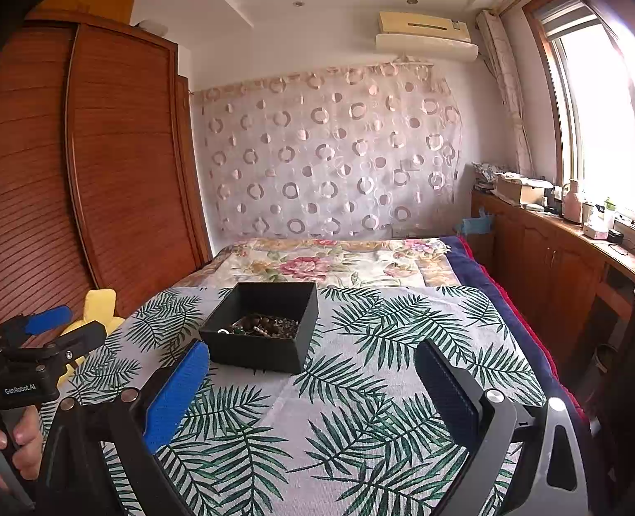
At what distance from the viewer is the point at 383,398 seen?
9.05 inches

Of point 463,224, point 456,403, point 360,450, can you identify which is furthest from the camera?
point 463,224

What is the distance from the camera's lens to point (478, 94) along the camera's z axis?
154.3 centimetres

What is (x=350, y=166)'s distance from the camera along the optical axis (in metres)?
2.006

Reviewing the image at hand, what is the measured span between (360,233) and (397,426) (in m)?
2.067

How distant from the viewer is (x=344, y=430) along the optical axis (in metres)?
0.201

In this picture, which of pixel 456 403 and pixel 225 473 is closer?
pixel 456 403

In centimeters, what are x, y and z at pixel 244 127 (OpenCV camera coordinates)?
(-63.9, -115.7, 197.8)

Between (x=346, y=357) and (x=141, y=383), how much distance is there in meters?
0.283

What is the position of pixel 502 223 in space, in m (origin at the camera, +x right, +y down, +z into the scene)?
(1.294, -0.259, 1.424)

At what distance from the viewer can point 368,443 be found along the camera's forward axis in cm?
18.4

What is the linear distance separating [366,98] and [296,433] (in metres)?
2.187

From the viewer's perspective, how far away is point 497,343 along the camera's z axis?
265 millimetres

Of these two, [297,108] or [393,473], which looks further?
[297,108]

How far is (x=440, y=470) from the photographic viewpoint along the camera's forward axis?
14.0cm

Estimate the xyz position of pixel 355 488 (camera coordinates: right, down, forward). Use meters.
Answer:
(0.032, 0.186, 0.141)

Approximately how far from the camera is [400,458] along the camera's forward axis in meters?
0.162

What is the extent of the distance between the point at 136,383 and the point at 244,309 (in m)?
0.210

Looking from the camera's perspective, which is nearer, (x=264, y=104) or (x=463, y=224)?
(x=463, y=224)

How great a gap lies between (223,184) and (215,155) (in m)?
0.288

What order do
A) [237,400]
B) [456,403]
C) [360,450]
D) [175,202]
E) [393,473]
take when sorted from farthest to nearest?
[175,202]
[237,400]
[360,450]
[393,473]
[456,403]

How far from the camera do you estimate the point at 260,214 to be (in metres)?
2.265

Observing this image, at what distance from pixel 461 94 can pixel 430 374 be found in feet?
7.911
